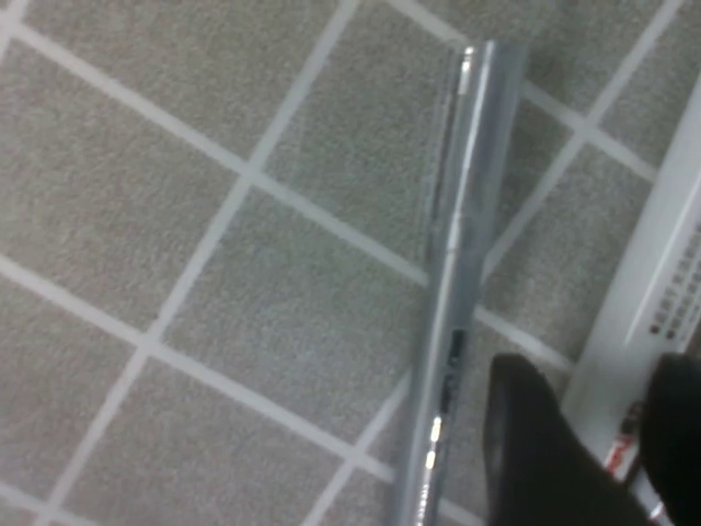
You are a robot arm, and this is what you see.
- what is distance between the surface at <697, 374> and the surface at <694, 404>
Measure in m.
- 0.006 m
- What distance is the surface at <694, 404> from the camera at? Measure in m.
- 0.102 m
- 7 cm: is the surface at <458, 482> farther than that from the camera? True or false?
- true
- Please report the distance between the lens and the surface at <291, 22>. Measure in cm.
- 11.8 cm
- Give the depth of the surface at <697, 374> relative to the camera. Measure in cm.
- 9.9 cm
